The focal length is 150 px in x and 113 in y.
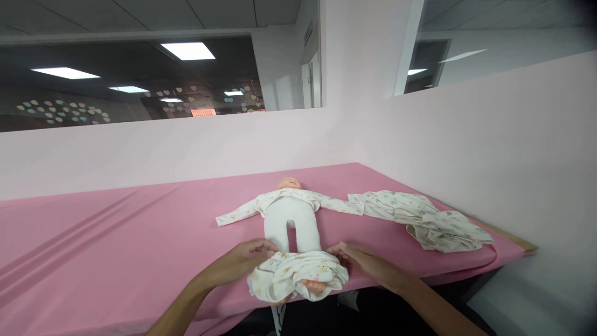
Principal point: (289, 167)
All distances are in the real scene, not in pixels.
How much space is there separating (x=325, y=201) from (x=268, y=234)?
0.834ft

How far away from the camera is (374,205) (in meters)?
0.532

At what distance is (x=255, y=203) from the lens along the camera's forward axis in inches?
21.11

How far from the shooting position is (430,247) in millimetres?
359

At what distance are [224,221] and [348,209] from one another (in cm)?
43.7

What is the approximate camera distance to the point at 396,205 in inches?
19.87

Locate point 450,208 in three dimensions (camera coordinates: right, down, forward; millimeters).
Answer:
(541, 182, 498)

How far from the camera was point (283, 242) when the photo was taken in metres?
0.358

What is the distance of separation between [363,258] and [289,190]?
0.294 meters

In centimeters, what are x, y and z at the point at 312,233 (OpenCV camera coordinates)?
(6.0, 22.4, 37.8)

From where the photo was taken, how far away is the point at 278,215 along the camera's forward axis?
44.6cm

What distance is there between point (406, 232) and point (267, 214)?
0.399 metres

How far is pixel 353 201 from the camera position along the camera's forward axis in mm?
585

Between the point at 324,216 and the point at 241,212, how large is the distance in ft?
0.956

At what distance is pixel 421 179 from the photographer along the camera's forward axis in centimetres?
103.3

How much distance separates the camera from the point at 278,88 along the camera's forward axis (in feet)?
6.364

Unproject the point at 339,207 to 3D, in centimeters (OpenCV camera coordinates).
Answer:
(17.7, 18.7, 52.2)
